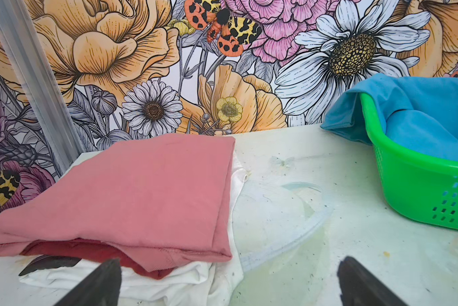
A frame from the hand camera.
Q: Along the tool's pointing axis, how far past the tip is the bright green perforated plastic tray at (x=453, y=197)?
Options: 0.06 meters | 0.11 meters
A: 0.11 meters
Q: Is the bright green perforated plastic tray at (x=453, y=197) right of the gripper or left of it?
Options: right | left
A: right
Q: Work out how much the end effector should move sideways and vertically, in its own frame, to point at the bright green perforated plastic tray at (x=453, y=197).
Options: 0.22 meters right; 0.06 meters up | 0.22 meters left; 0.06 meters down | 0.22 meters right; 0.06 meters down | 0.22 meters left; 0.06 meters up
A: 0.22 meters right; 0.06 meters down
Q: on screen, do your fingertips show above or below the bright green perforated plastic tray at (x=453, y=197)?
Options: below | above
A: below
